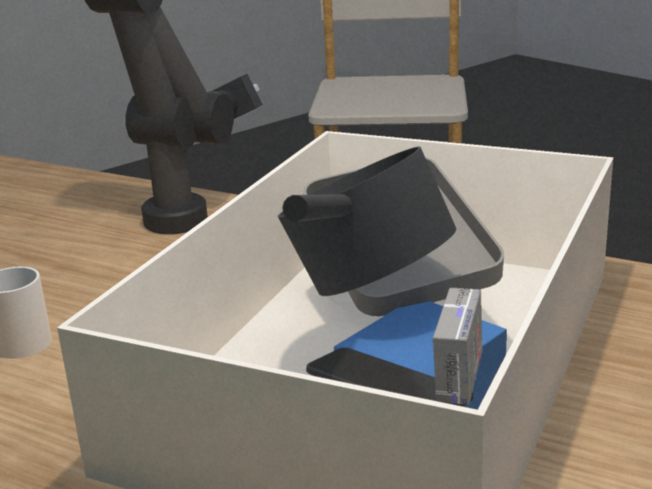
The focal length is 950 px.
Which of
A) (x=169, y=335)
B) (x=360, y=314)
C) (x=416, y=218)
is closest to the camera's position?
(x=416, y=218)

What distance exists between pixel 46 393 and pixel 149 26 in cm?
54.2

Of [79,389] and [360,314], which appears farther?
[360,314]

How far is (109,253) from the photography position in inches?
55.96

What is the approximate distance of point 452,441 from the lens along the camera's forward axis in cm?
73.2

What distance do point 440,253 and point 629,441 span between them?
0.298 meters

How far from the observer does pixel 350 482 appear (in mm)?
794

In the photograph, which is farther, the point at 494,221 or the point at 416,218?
the point at 494,221

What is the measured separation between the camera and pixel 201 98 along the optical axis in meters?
1.441

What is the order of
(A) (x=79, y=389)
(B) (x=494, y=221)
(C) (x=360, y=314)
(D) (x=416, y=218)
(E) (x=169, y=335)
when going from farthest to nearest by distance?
(B) (x=494, y=221), (C) (x=360, y=314), (E) (x=169, y=335), (D) (x=416, y=218), (A) (x=79, y=389)

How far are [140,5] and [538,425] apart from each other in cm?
76.1

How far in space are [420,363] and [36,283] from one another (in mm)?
495

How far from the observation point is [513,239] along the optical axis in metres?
1.299

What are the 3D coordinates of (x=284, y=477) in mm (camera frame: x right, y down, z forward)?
(-36, 203, 824)

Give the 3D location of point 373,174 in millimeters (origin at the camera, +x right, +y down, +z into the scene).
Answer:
(55, -81, 1089)

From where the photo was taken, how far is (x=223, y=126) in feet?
4.853

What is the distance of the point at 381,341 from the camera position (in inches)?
38.18

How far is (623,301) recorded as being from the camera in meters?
1.211

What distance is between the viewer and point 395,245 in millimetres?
942

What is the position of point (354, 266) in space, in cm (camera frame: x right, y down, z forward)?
(2.9, 2.2, 94.9)

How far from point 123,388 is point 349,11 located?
2.188 m

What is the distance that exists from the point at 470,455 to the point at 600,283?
0.587 meters
